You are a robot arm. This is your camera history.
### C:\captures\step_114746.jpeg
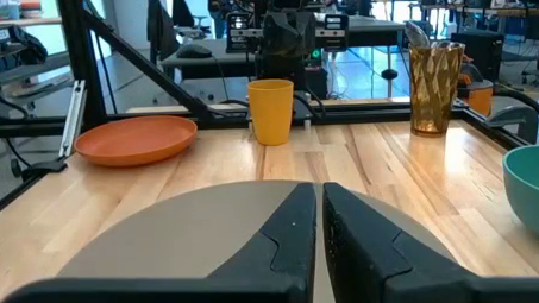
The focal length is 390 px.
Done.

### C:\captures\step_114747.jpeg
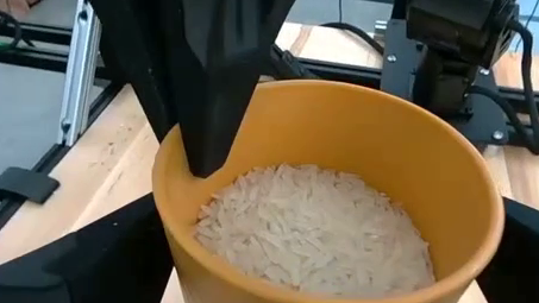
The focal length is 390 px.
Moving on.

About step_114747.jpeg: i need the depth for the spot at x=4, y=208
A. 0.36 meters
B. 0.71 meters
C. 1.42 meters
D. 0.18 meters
A
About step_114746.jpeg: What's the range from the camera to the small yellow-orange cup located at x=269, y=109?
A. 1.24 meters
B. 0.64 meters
B
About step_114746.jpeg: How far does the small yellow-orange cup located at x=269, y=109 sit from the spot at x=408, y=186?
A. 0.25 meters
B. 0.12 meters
A
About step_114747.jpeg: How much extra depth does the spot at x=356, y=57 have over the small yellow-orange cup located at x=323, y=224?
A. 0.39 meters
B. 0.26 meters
A
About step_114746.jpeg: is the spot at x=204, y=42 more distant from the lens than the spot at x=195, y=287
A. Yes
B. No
A
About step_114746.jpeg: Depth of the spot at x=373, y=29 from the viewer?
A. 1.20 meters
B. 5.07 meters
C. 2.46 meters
A
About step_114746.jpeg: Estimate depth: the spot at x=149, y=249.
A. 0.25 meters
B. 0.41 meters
B
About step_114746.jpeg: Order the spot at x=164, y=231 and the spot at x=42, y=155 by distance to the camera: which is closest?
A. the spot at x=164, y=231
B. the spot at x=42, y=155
A
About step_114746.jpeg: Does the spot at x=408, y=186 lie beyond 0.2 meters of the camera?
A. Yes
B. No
A
